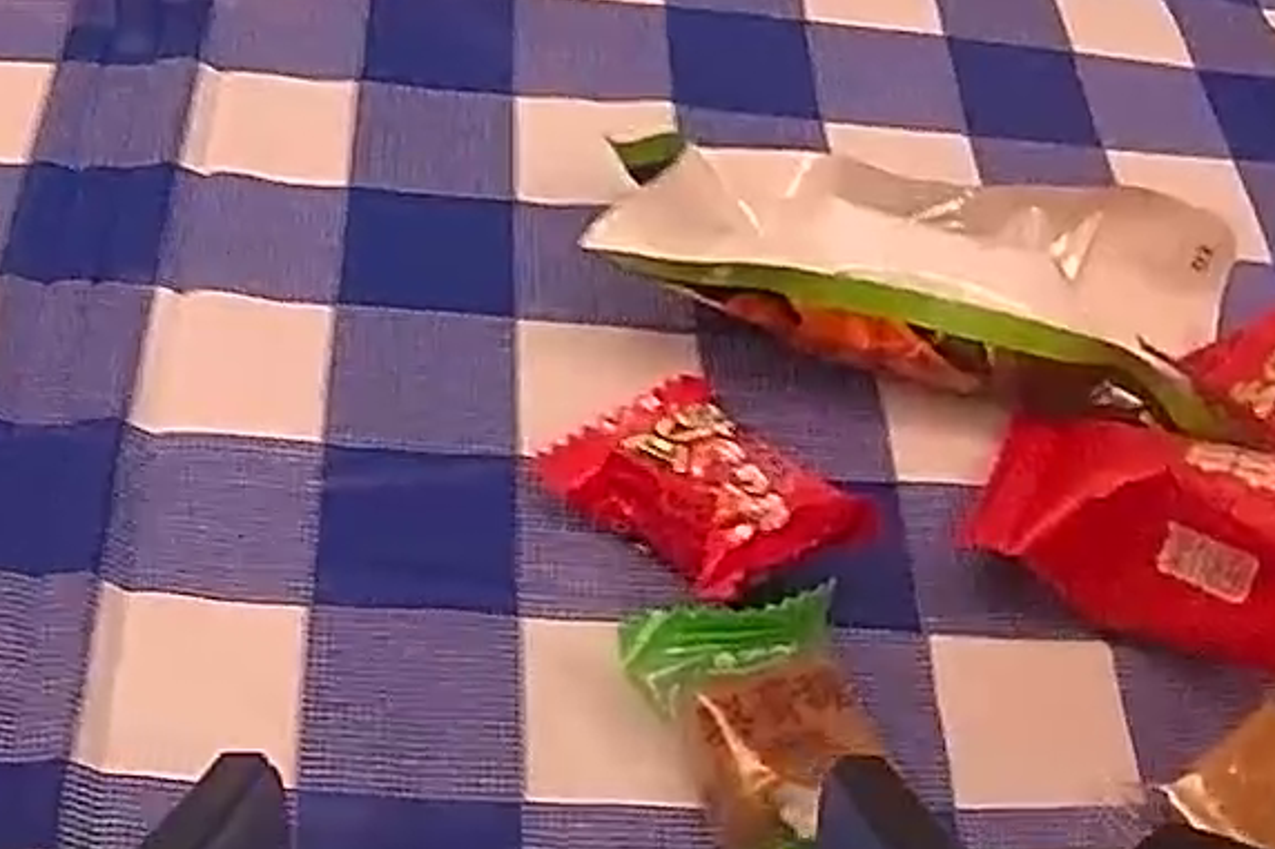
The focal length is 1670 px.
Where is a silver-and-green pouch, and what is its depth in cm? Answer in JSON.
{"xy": [919, 259], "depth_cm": 24.7}
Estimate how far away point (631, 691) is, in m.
0.21
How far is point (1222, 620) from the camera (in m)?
0.21
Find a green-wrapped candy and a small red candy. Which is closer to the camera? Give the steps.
Green-wrapped candy: at (763, 727), depth ≈ 19.6 cm
Small red candy: at (707, 482), depth ≈ 21.8 cm
Depths: 19.6 < 21.8
Closer: green-wrapped candy
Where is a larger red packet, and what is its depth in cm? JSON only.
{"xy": [1209, 538], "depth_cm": 21.3}
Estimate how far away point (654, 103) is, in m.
0.29
